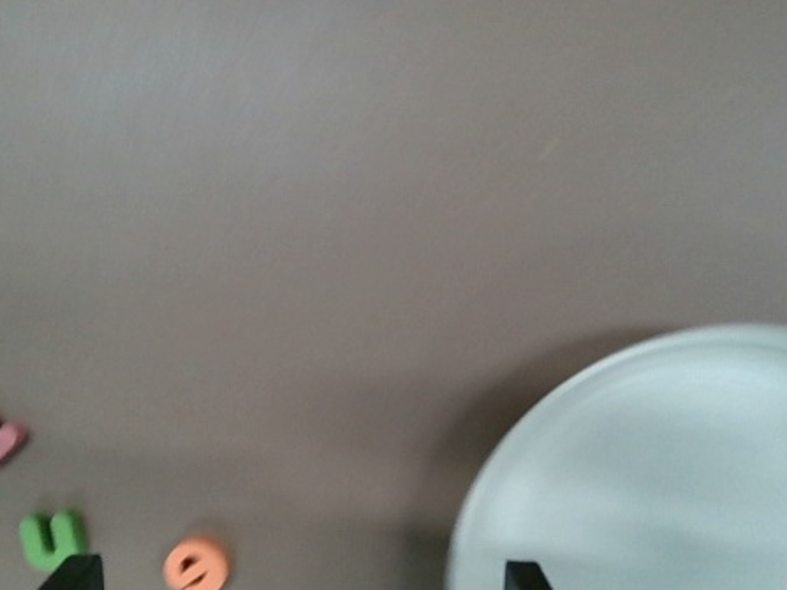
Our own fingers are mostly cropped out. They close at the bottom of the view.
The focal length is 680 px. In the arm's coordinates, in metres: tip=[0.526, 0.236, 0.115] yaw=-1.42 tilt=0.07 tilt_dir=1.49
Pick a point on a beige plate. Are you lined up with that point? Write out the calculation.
Beige plate: at (703, 502)
Spot straight below the gripper: (346, 445)
Offset right in the picture ≈ 0.143 m
Offset up in the picture ≈ -0.021 m
Picture right, in the arm's axes = (cos(yaw), sin(yaw)) = (cos(-1.42), sin(-1.42)) = (0.150, -0.989)
Picture up, in the arm's axes = (-sin(yaw), cos(yaw)) = (0.989, 0.150)
Move = offset right · picture right + offset up · picture up = 0.143 · (0.150, -0.989) + (-0.021) · (0.989, 0.150) = (0.001, -0.145) m
New position = tip + move = (0.526, 0.236) + (0.001, -0.145) = (0.527, 0.091) m
Length of the move = √(0.001² + (-0.145)²) = 0.145 m
Lined up (within 0.02 m)? 0.145 ≥ 0.02, so no
